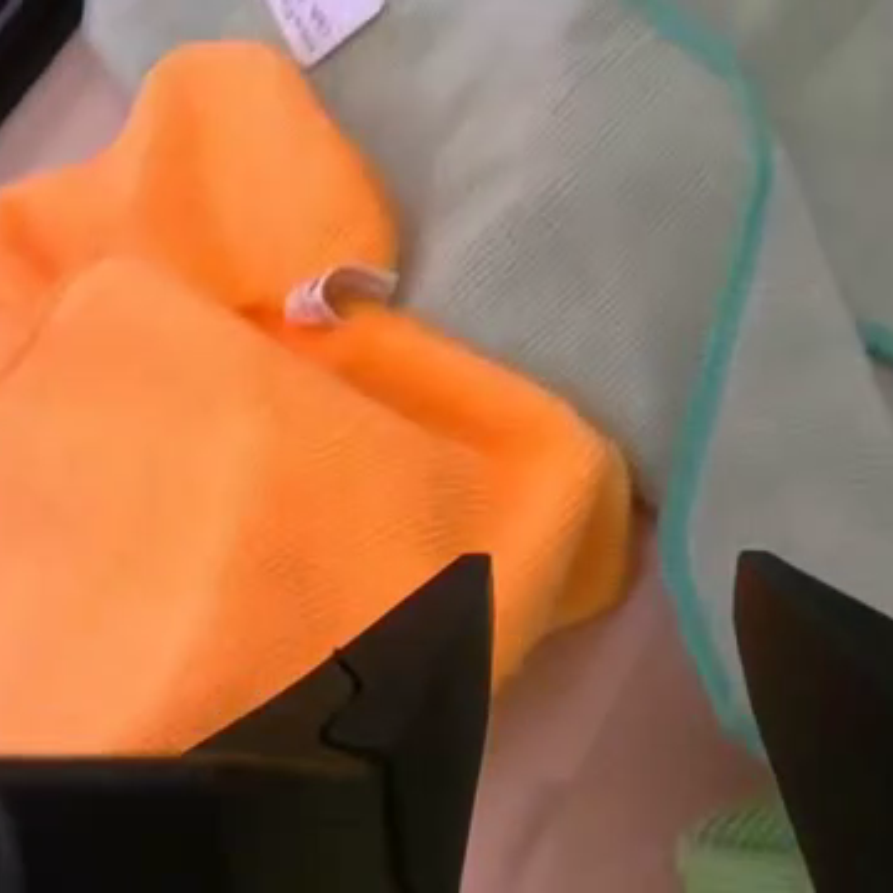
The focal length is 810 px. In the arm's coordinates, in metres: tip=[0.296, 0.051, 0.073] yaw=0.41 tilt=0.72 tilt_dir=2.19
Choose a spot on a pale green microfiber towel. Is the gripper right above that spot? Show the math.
Pale green microfiber towel: pixel (668, 244)
Where the gripper would land: (655, 659)
Error right in the picture ≈ 0.009 m
Error up in the picture ≈ 0.091 m
Picture right, in the arm's axes = (cos(yaw), sin(yaw)) = (cos(0.41), sin(0.41)) = (0.917, 0.399)
Picture up, in the arm's axes = (-sin(yaw), cos(yaw)) = (-0.399, 0.917)
Move = error right * picture right + error up * picture up = 0.009 * (0.917, 0.399) + 0.091 * (-0.399, 0.917) = (-0.028, 0.087) m
Target = tip + move = (0.296, 0.051) + (-0.028, 0.087) = (0.268, 0.138) m
Length of the move = sqrt((-0.028)^2 + 0.087^2) = 0.091 m
Lined up (within 0.02 m)? 0.091 >= 0.02, so no
